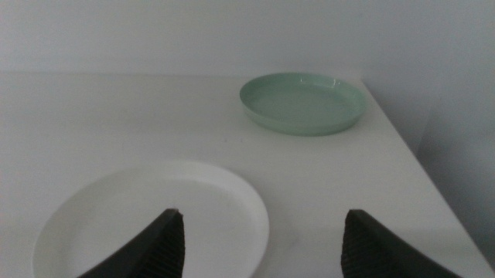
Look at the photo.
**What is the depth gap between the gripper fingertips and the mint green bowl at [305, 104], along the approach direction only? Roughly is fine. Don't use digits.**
Forty-two centimetres

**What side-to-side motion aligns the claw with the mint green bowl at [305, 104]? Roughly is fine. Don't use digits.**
Eight centimetres to the right

